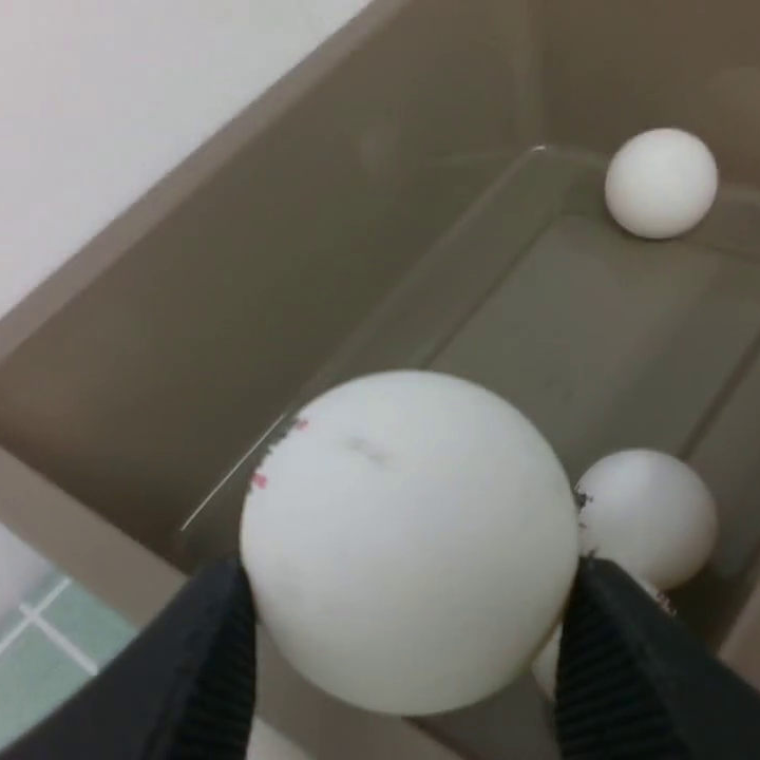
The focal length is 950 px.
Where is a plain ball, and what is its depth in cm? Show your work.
Pixel: (410, 526)
Edges: (314, 684), (503, 400)
Size in pixels = sqrt((503 - 314)^2 + (684 - 400)^2) = 341 px
Actual size: about 4.0 cm
Distance from the camera = focal length * actual size / size in pixels = 950 * 4.0 / 341 = 11.1 cm
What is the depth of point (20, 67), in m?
0.28
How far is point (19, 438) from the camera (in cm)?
29.1
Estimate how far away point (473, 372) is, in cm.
37.2
